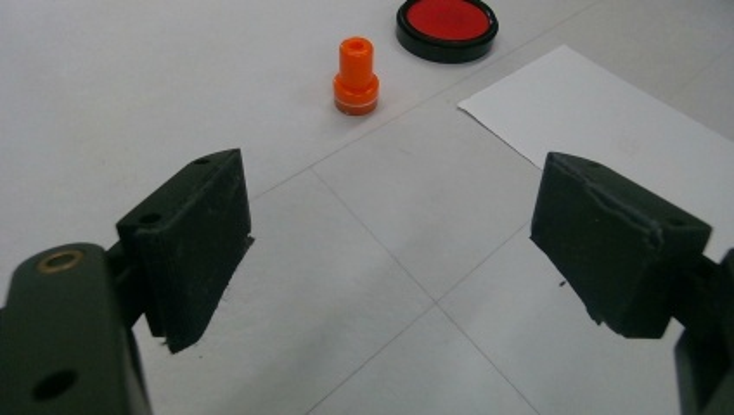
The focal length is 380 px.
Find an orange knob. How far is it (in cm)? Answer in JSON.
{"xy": [355, 80], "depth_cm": 20.1}
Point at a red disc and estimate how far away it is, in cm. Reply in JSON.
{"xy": [447, 19], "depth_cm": 25.2}
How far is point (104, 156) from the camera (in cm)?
19.1
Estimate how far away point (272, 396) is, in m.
0.133
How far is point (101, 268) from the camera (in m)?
0.064
